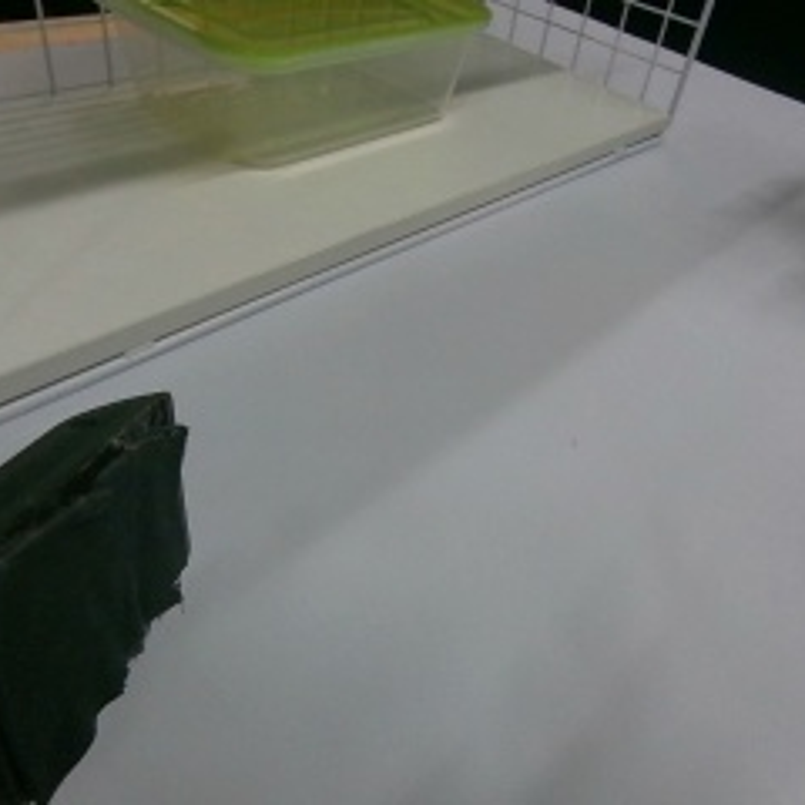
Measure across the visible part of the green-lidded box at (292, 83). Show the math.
Physical size ≈ 14.1 cm
Opposite edges: (139, 83), (454, 83)
Size in the image = 454 - 139 = 315 px
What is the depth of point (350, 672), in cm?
16.2
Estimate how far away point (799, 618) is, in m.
0.193
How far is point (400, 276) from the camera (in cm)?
28.2
